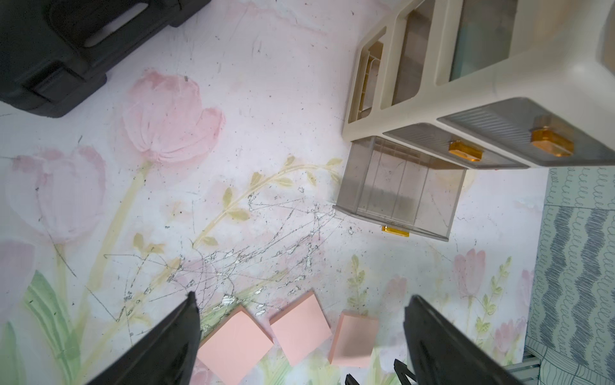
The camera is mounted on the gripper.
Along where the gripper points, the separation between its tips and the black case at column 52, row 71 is 0.149 metres.
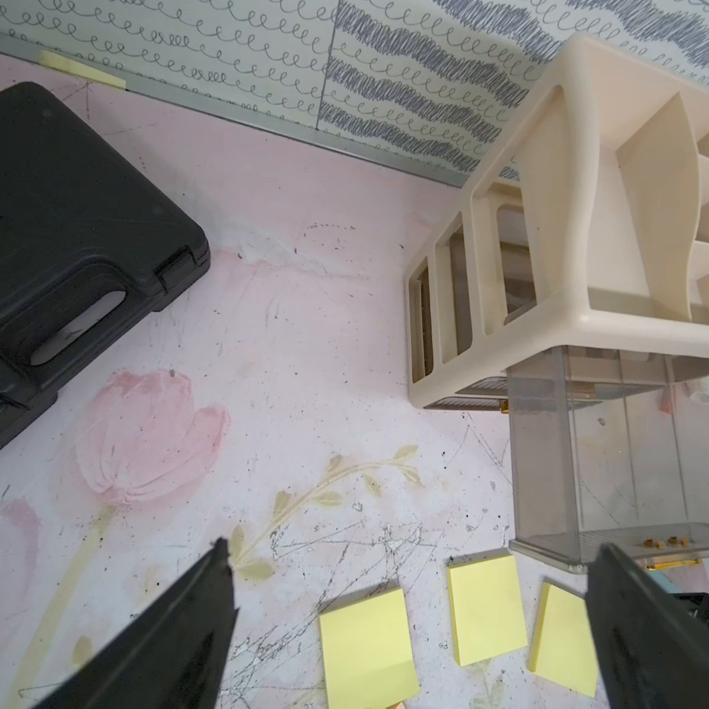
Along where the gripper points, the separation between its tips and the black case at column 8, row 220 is 0.236 metres.
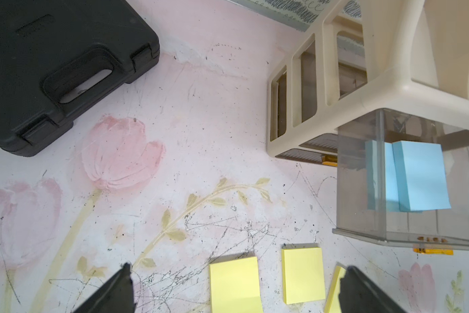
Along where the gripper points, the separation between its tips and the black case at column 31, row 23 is 0.251 metres.
